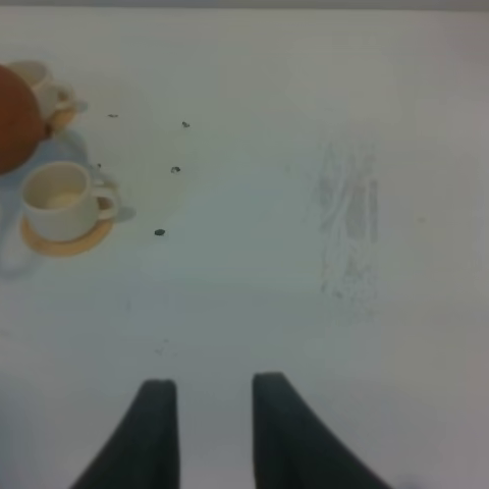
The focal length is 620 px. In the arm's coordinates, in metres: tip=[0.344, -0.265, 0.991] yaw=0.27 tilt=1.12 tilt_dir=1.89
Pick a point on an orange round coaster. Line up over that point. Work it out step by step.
Orange round coaster: pixel (50, 249)
Going straight down, the gripper lands: below the picture
Gap right in the picture ≈ -0.121 m
Gap up in the picture ≈ 0.256 m
Picture right, in the arm's axes = (cos(yaw), sin(yaw)) = (cos(0.27), sin(0.27)) = (0.964, 0.267)
Picture up, in the arm's axes = (-sin(yaw), cos(yaw)) = (-0.267, 0.964)
Move = gap right × picture right + gap up × picture up = -0.121 × (0.964, 0.267) + 0.256 × (-0.267, 0.964) = (-0.185, 0.214) m
New position = tip + move = (0.344, -0.265) + (-0.185, 0.214) = (0.159, -0.051) m
Length of the move = √((-0.185)² + 0.214²) = 0.283 m
Lined up to begin with (within 0.02 m)? 0.283 ≥ 0.02, so no
